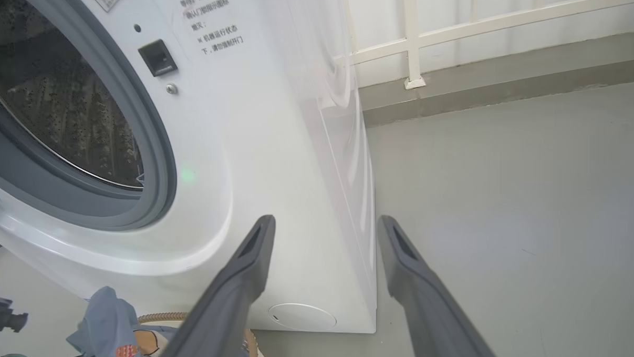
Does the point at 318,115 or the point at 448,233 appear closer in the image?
the point at 318,115

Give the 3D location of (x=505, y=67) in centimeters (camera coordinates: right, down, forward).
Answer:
(62.7, -37.1, 83.7)

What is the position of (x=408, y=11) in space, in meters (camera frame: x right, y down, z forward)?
(0.275, -0.499, 0.762)

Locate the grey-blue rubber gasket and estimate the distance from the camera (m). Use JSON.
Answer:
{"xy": [158, 149], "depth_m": 0.233}

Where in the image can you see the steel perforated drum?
[61, 113]

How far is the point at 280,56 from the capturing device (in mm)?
155

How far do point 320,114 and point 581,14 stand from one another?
1124 mm

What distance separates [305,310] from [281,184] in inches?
9.03

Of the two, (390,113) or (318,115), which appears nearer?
(318,115)

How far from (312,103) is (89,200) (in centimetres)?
37.5

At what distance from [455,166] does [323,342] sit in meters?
0.52

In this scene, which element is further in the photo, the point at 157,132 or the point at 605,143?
the point at 605,143

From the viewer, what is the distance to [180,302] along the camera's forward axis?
40.8cm

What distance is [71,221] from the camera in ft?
1.13

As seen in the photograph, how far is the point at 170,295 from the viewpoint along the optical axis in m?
0.40

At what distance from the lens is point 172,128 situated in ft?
0.72

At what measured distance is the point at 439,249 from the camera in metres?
0.50

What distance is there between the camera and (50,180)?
1.156 feet

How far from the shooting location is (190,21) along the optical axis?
14.6cm
